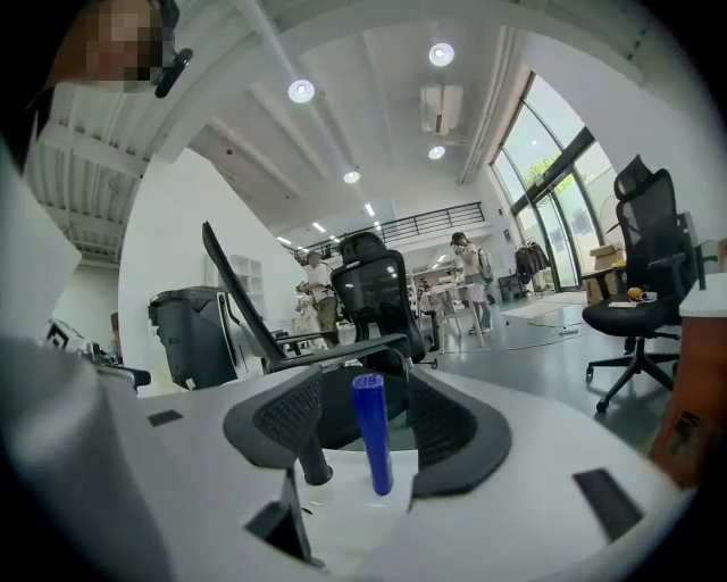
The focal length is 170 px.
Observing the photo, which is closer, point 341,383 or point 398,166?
point 341,383

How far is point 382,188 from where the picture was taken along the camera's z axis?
585.5cm

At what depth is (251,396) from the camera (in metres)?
0.05

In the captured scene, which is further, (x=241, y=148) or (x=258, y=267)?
(x=241, y=148)

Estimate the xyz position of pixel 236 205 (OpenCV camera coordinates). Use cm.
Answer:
(-243.4, -152.7, 265.4)

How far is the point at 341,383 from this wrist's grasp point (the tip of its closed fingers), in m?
0.64

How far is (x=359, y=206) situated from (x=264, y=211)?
13.608 ft

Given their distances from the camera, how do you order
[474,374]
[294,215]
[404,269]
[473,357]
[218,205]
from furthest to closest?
1. [294,215]
2. [218,205]
3. [473,357]
4. [474,374]
5. [404,269]

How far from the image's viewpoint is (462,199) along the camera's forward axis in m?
5.25

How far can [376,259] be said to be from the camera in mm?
903

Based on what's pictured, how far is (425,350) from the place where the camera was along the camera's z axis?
91.8 cm

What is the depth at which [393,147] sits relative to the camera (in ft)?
14.93

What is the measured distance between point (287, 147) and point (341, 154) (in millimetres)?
1838

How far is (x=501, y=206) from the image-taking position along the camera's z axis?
397.4cm

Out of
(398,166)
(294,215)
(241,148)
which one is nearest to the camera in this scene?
(241,148)

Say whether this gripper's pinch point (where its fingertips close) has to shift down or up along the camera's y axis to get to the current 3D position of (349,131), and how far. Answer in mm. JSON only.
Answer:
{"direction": "up", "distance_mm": 4650}

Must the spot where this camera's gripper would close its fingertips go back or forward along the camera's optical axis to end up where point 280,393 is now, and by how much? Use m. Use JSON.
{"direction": "back", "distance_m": 0.047}

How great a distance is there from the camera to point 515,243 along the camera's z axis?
12.522 feet

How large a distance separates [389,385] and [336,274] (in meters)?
0.71

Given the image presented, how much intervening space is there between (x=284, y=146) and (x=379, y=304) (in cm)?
642.2

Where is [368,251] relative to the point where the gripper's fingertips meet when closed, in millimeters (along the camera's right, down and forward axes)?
(29, -236, 817)

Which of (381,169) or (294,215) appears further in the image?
(294,215)

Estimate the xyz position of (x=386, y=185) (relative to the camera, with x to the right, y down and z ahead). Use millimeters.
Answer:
(825, -3678, 5805)

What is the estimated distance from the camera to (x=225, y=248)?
7.278 ft

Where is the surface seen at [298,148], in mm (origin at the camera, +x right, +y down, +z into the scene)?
(-2223, -4593, 4643)

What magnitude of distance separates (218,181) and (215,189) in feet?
0.79

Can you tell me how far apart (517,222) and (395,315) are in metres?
5.42
